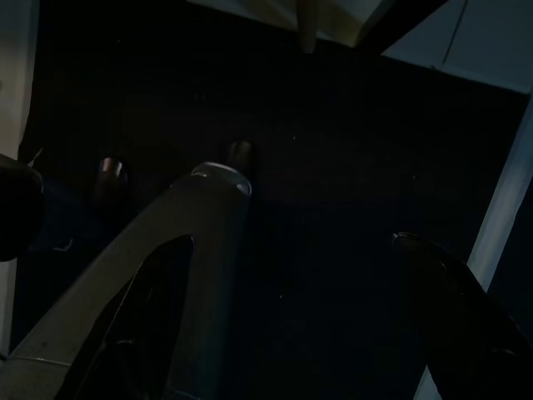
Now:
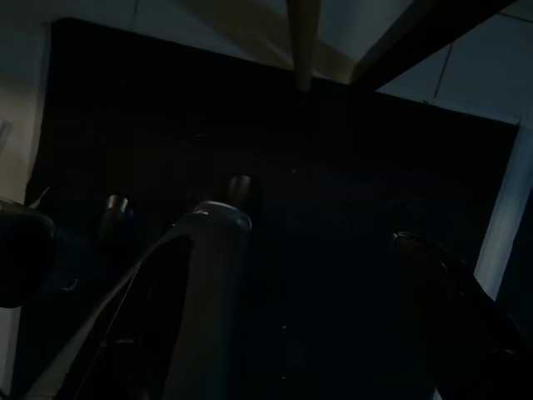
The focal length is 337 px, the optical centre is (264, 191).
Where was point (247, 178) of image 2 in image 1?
[247, 145]
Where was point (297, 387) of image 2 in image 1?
[292, 356]
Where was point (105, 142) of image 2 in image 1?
[99, 103]
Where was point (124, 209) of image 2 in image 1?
[118, 173]
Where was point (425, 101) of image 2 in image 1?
[433, 67]
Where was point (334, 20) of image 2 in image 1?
out of view
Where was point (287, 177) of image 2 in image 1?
[288, 143]
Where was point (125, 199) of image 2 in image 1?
[119, 163]
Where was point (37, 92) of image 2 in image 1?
[28, 47]
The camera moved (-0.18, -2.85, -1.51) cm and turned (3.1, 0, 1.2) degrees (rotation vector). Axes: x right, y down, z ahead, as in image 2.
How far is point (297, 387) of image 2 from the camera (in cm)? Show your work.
In image 1: (292, 356)
Lens distortion: small
With the camera's turn undone = (292, 356) rotated by (-3.1, 0, -1.2) degrees = (297, 379)
Disparity in y = 379 - 387 = -8 px, too small to triangulate
Estimated depth ≈ 71.9 cm
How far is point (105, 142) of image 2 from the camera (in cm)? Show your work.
In image 1: (99, 103)
Lens distortion: small
With the camera's turn undone = (99, 103) rotated by (-3.1, 0, -1.2) degrees = (99, 126)
Disparity in y = 126 - 142 = -16 px
Pixels from centre = 126 - 191 = -65 px
Depth = (focal length × move down - pixels from centre × move ahead) / disparity = (337 × (-2.85) - (-65) × (-1.51)) / (-16) = (-960.45 - 98.15) / (-16) = -1058.6 / (-16) = 66.2 cm
